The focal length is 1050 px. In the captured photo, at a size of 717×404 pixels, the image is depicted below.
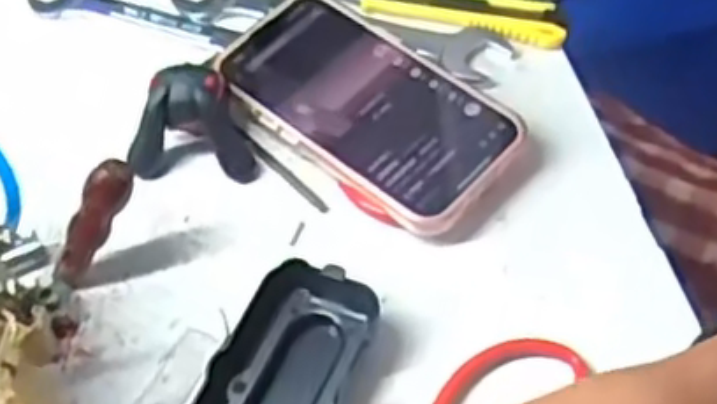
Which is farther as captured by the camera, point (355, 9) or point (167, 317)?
point (355, 9)

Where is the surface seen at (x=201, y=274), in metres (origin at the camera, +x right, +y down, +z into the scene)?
(-0.070, 0.033, 0.474)

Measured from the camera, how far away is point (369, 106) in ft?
1.64

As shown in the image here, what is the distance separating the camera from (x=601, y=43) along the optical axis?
103.7cm

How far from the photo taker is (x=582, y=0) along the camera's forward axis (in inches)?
40.51

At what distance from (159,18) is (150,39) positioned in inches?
0.50

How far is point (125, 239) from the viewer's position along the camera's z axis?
1.592 feet

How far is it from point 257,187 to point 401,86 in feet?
0.27

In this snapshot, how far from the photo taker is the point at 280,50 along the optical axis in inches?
20.59

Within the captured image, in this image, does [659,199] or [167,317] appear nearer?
[167,317]

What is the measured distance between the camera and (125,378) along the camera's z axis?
449mm

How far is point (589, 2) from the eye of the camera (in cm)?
103.2

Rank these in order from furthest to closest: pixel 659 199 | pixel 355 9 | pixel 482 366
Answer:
pixel 659 199 → pixel 355 9 → pixel 482 366

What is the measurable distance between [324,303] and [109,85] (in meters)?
0.20

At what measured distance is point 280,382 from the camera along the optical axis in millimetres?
439

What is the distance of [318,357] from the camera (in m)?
0.44

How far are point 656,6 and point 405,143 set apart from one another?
2.164 feet

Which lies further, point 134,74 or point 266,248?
point 134,74

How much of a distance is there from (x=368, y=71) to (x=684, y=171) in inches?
8.69

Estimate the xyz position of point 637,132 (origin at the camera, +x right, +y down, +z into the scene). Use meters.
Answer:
(0.174, -0.043, 0.646)

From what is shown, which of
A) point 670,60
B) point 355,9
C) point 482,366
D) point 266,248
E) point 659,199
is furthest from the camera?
point 670,60

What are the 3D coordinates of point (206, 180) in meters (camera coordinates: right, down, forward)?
(-0.071, -0.010, 0.501)
